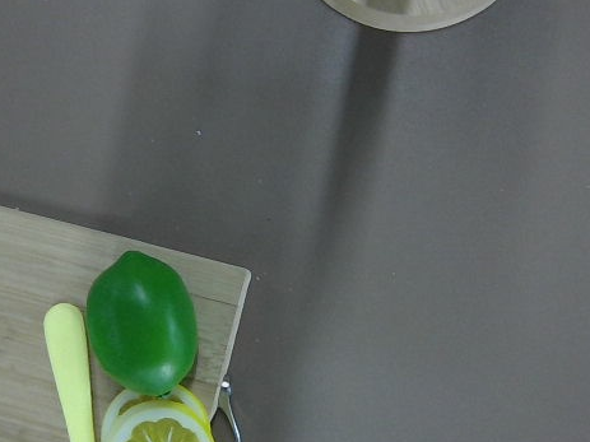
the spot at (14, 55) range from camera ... 35 centimeters.
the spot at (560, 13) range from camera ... 34 centimeters.
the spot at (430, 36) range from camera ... 34 centimeters.
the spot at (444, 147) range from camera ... 33 centimeters.
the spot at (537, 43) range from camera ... 33 centimeters.
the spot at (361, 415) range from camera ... 33 centimeters.
